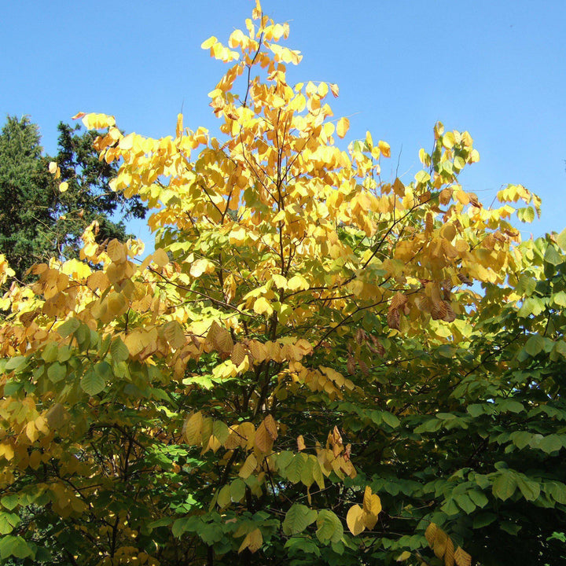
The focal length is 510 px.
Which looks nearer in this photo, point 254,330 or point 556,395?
point 556,395

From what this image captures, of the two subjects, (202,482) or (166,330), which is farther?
(202,482)

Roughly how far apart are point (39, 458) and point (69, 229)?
1567 cm

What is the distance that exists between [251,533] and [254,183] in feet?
6.27

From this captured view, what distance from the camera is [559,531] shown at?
8.54 ft

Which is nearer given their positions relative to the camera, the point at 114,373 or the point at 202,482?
the point at 114,373

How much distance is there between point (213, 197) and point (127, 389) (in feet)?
4.78

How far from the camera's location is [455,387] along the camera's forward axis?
10.7 feet

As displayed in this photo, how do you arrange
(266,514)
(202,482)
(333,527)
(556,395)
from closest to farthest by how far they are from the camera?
(333,527), (266,514), (556,395), (202,482)

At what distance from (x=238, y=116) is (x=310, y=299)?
49.7 inches

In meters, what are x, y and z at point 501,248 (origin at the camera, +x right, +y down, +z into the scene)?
(1.04, -0.16, 2.44)

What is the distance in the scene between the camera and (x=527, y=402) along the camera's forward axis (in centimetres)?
307

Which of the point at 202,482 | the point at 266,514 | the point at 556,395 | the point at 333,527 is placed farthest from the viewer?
the point at 202,482

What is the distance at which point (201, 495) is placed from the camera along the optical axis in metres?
3.45

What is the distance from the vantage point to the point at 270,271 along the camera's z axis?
3.28 meters

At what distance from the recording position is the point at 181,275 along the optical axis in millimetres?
2965

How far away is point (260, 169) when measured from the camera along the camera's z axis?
10.2ft

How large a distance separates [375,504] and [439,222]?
1.97 m

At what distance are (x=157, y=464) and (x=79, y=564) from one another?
100 centimetres

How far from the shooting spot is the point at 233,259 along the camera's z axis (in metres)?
3.72

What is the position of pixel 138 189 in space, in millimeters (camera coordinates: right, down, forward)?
(-955, -622, 3391)

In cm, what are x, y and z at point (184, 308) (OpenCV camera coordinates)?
(-57, 15, 294)

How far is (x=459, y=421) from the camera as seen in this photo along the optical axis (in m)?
2.62
